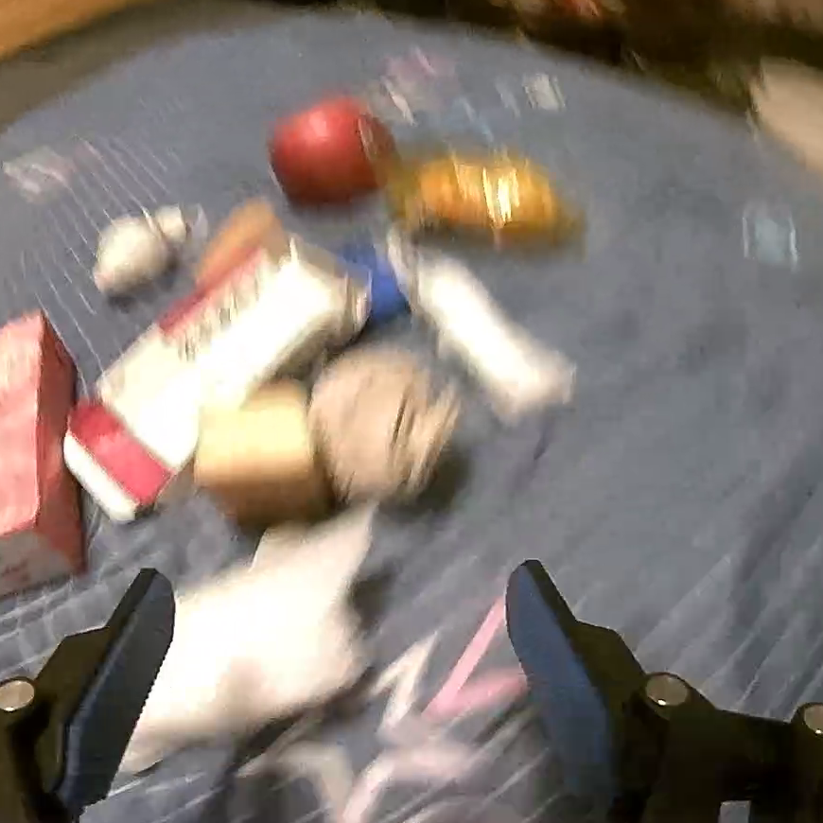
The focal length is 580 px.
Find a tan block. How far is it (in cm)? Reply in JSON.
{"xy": [257, 453], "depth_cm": 18.9}
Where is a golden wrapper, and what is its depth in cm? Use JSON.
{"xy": [480, 193], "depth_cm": 27.6}
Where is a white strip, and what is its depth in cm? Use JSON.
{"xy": [489, 340], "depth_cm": 24.3}
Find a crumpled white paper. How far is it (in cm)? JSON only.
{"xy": [262, 642], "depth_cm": 16.2}
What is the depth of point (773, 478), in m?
0.186
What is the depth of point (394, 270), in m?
0.276
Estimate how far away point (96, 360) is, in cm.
29.7
